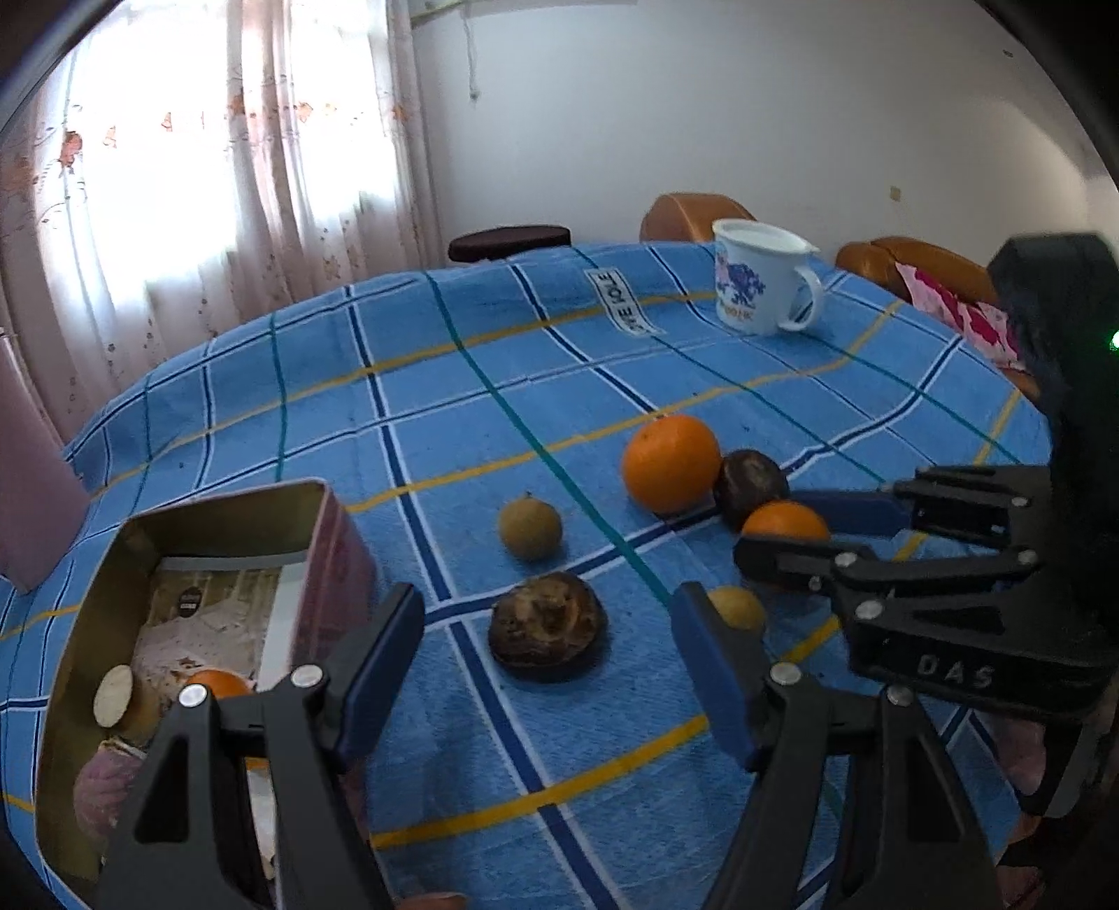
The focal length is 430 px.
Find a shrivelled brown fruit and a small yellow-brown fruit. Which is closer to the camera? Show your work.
Shrivelled brown fruit: pixel (547, 625), depth: about 13.3 cm
Small yellow-brown fruit: pixel (530, 526), depth: about 17.0 cm
Depths: 13.3 < 17.0
Closer to the camera: shrivelled brown fruit
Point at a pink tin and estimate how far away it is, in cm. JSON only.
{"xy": [336, 554], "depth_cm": 14.2}
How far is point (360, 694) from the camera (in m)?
0.07
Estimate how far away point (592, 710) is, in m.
0.13
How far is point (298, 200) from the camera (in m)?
1.06
